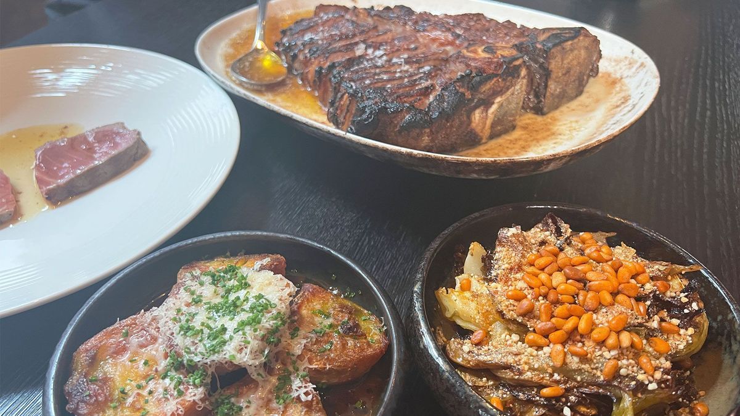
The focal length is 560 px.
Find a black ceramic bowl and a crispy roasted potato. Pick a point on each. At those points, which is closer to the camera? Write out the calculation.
Black ceramic bowl: at (209, 246), depth ≈ 28.2 cm
Crispy roasted potato: at (263, 393), depth ≈ 23.8 cm
Compare the depths: 23.8 < 28.2
Answer: crispy roasted potato
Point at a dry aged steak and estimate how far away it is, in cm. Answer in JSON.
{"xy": [434, 72], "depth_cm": 38.6}
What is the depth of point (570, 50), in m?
0.42
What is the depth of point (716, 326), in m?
0.25
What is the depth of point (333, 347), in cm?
25.1
